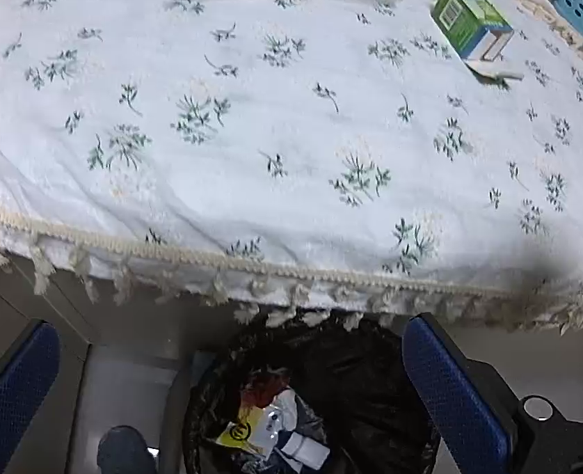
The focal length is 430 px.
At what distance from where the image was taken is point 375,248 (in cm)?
26.9

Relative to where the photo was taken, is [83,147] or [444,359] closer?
[444,359]

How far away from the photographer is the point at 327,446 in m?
0.623

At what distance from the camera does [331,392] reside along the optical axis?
0.636 meters

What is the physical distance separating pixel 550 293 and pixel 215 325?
408mm

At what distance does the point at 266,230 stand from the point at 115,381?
0.841m

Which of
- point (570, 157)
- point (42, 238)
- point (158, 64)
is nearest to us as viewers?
point (42, 238)

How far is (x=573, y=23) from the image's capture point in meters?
0.535

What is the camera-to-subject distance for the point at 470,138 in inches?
13.37

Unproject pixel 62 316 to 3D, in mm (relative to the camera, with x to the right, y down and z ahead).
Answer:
(-385, 142, 648)

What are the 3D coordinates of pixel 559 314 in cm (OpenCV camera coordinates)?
(27.5, 8.1, 37.0)

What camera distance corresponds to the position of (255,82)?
0.303m

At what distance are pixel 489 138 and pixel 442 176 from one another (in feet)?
0.278

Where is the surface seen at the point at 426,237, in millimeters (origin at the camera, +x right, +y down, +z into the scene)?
(91, 1, 277)

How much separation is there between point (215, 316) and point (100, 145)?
30.8cm

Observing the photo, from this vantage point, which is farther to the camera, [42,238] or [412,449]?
[412,449]

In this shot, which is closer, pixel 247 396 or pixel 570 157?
pixel 570 157

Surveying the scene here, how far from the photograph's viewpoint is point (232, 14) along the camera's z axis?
33.3 cm

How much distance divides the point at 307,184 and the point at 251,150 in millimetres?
43

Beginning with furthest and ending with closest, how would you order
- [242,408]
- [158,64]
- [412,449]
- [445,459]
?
[445,459], [242,408], [412,449], [158,64]

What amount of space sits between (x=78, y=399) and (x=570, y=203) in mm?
1014

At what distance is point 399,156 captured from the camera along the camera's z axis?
0.306 meters

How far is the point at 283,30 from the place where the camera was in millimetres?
339
